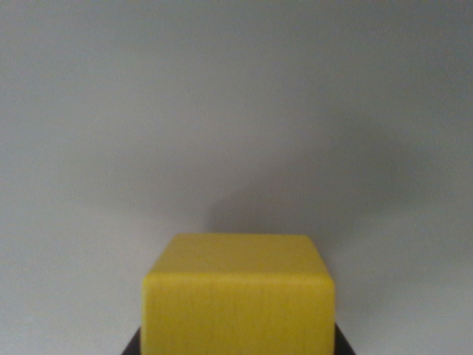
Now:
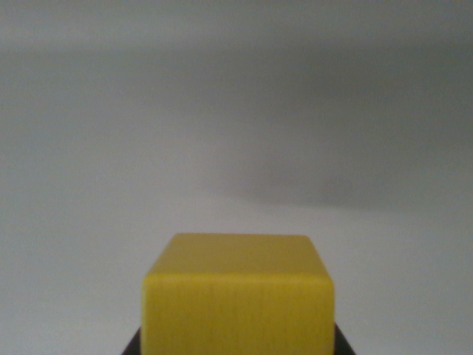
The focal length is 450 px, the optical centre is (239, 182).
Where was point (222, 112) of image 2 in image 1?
[211, 54]
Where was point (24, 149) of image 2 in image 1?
out of view
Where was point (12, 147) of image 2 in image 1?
out of view
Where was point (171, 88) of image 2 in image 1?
[137, 18]
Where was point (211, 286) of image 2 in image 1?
moved
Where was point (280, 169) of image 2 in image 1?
[295, 137]
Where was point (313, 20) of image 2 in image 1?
out of view
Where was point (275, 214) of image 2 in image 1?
[287, 201]
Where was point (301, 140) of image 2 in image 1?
[326, 95]
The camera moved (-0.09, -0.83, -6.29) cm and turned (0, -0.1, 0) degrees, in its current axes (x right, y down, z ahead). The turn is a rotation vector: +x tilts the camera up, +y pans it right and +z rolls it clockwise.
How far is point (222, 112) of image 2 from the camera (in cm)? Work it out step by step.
In image 1: (211, 54)
Lens distortion: small
Corrected for the turn = (211, 54) rotated by (0, 0.1, 0) degrees = (212, 54)
Shift in y = 54 - 112 = -58 px
Pixels from centre = 54 - 182 = -128 px
Depth = (focal length × move down - pixels from centre × move ahead) / shift = (450 × (-0.83) - (-128) × (-6.29)) / (-58) = (-373.5 - 805.12) / (-58) = -1178.62 / (-58) = 20.3 cm
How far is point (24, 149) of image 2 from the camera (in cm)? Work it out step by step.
In image 1: out of view, so can't triangulate
Depth by eye ≈ 21.0 cm
